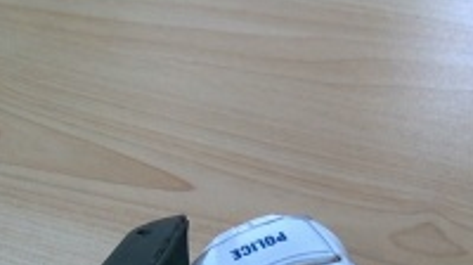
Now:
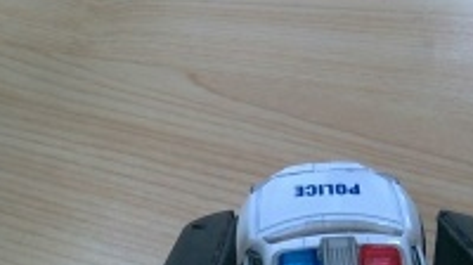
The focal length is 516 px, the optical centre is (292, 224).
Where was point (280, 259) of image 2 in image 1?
moved
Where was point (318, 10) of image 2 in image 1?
[105, 201]
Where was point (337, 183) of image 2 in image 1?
moved
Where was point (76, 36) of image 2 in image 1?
out of view
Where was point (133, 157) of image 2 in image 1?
out of view
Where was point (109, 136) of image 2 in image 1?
out of view
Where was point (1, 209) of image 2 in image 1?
out of view
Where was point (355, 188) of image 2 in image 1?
moved
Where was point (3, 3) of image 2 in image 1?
out of view
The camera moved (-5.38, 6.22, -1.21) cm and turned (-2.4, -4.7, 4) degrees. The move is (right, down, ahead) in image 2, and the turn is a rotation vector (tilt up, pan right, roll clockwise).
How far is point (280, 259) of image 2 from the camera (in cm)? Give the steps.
Same point in image 1: it moved, so can't triangulate
Depth by eye ≈ 8.6 cm
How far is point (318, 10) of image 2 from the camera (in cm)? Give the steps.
Same point in image 1: (105, 201)
Lens distortion: small
Corrected for the turn = (105, 201) rotated by (2.4, 4.7, -4) degrees = (149, 192)
Parallax in y = 192 − 10 = 182 px
Pixels from centre = 192 − 224 = -32 px
Depth = (focal length × move down − pixels from centre × move ahead) ÷ parallax = (516 × 6.22 − (-32) × (-1.21)) ÷ 182 = (3209.52 − 38.72) ÷ 182 = 3170.8 ÷ 182 = 17.4 cm
